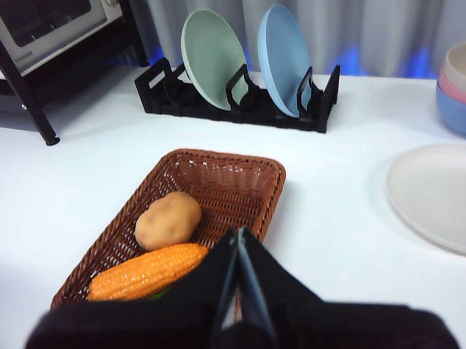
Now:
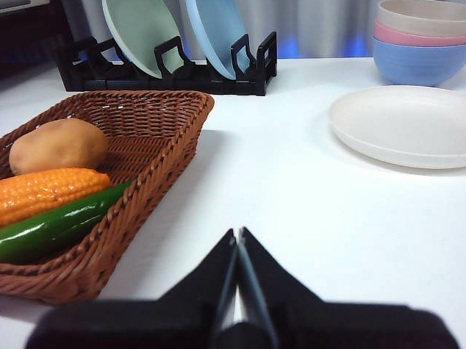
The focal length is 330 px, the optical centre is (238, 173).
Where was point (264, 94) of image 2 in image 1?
[325, 131]
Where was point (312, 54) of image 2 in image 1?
[374, 70]
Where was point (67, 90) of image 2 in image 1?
[146, 111]
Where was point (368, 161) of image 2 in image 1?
[419, 234]
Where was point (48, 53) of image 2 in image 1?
[121, 59]
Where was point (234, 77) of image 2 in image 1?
[297, 115]
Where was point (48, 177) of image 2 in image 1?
[169, 257]
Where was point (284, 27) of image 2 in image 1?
[347, 44]
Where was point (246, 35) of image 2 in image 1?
[310, 69]
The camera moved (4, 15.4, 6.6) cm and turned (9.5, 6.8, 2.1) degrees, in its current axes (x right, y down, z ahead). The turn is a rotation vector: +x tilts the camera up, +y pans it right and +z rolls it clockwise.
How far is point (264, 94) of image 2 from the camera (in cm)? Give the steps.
In image 1: (325, 131)
Lens distortion: small
With the camera's turn undone = (325, 131) rotated by (-9.5, -6.8, -2.1) degrees = (283, 184)
Parallax in y = 184 - 94 = 90 px
Pixels from centre = 184 - 173 = 11 px
Depth = (focal length · move down - pixels from centre · move ahead) / parallax = (330 · 15.4 - 11 · 6.6) / 90 = (5082 - 72.6) / 90 = 5009.4 / 90 = 55.7 cm
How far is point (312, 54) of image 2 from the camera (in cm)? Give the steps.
In image 1: (374, 70)
Lens distortion: small
With the camera's turn undone = (374, 70) rotated by (-9.5, -6.8, -2.1) degrees = (323, 127)
Parallax in y = 127 - 54 = 73 px
Pixels from centre = 127 - 173 = -46 px
Depth = (focal length · move down - pixels from centre · move ahead) / parallax = (330 · 15.4 - (-46) · 6.6) / 73 = (5082 - (-303.6)) / 73 = 5385.6 / 73 = 73.8 cm
